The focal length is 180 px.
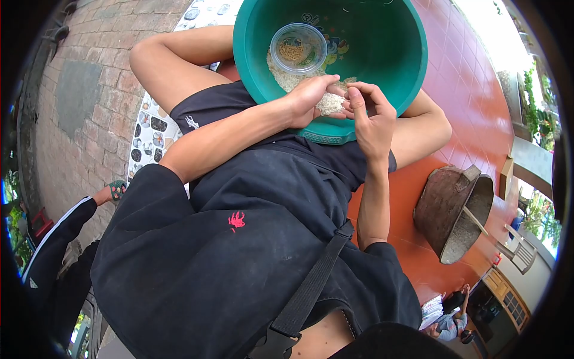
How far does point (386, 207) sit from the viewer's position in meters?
0.330

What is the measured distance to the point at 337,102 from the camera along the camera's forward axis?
1.029ft

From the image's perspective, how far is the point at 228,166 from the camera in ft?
0.966

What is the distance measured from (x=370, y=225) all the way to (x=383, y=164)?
0.489ft

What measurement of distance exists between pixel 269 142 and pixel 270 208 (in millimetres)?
116

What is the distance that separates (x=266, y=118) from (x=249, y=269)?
20.4 centimetres

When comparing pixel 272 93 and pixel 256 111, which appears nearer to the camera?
pixel 256 111

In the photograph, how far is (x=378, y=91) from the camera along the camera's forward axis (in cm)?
22.1

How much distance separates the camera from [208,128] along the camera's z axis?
265mm

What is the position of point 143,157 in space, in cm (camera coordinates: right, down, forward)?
(-56.6, -8.4, 56.8)

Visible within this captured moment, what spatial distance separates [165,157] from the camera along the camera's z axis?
0.882 ft

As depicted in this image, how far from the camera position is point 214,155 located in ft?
0.906

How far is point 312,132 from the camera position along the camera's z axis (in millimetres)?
326

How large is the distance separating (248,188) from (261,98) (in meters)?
0.147

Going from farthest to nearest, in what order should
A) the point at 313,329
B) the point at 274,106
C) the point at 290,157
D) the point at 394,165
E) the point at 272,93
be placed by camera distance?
the point at 394,165
the point at 272,93
the point at 290,157
the point at 274,106
the point at 313,329

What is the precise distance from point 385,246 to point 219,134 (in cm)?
37.7

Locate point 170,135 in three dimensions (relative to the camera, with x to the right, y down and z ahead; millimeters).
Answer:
(-407, -154, 549)

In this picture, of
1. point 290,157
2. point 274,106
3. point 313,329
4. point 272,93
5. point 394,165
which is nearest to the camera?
point 313,329

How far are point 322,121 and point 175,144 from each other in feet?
0.882

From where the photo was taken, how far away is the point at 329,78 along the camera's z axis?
0.267 metres

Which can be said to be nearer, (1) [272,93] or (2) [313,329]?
(2) [313,329]

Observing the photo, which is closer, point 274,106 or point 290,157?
point 274,106

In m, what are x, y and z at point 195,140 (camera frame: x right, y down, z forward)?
(-0.143, -0.061, 0.265)
